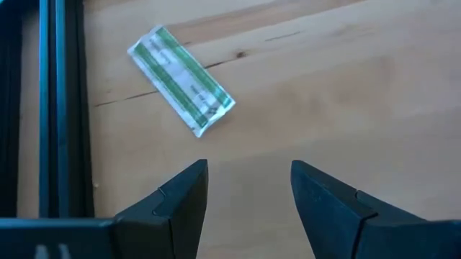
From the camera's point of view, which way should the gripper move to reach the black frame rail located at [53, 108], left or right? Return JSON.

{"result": "left"}

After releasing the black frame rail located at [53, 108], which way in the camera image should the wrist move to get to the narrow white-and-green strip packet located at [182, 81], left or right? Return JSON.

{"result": "right"}

